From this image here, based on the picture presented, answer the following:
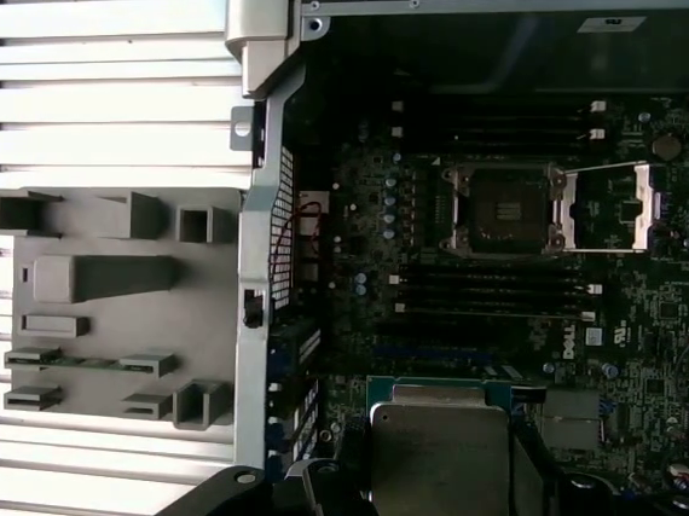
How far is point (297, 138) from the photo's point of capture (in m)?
0.36

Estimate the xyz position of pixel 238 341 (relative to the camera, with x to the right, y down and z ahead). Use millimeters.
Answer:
(-54, 43, 246)

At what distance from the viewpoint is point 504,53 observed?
1.005 feet

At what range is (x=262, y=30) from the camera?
24.4 cm

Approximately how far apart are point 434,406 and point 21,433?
1.554ft

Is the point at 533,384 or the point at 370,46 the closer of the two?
the point at 370,46

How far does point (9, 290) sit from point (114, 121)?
0.19 meters

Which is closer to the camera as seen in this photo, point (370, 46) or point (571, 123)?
point (370, 46)

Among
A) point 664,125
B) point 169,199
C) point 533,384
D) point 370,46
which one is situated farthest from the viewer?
point 169,199

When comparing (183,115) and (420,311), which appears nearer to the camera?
(420,311)

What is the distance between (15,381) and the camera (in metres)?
0.44

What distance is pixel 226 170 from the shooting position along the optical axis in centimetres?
42.3

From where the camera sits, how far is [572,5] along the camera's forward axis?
23.0cm

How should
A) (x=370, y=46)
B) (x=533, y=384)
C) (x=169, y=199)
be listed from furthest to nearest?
(x=169, y=199) > (x=533, y=384) > (x=370, y=46)

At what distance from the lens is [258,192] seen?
0.26 metres

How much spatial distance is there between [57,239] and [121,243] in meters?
0.06

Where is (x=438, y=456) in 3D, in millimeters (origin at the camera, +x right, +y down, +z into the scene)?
(27, 58, 140)

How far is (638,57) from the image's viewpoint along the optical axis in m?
0.30

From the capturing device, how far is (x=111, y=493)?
1.429 feet

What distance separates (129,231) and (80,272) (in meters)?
0.10

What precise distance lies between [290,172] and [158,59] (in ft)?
0.62

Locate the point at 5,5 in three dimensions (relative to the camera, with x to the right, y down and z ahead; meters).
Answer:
(-0.323, -0.241, 0.449)

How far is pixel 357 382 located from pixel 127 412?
0.660 feet
